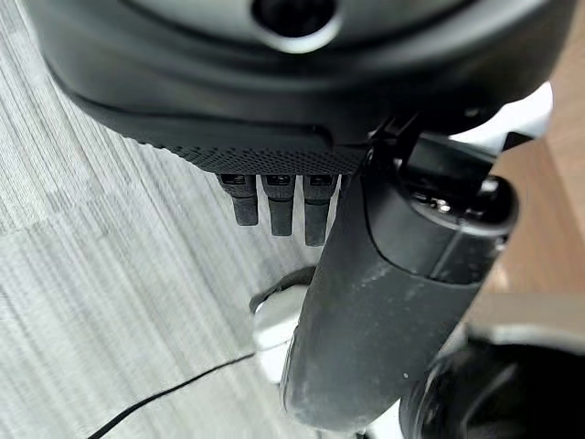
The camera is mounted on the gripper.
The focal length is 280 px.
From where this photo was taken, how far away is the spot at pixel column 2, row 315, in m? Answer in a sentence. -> The camera sees the spot at pixel column 2, row 315 at a depth of 0.533 m.
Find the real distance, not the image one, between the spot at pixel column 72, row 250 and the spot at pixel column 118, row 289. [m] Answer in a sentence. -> Going straight from the spot at pixel column 72, row 250 to the spot at pixel column 118, row 289 covers 0.118 m.
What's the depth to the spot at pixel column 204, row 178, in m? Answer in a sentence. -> From the lens, the spot at pixel column 204, row 178 is about 0.606 m away.
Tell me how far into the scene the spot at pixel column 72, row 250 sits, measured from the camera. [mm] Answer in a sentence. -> The spot at pixel column 72, row 250 appears at a camera distance of 558 mm.
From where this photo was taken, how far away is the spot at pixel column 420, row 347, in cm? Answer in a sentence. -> The spot at pixel column 420, row 347 lies at roughly 6.9 cm from the camera.
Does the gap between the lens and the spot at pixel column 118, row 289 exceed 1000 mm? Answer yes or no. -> no
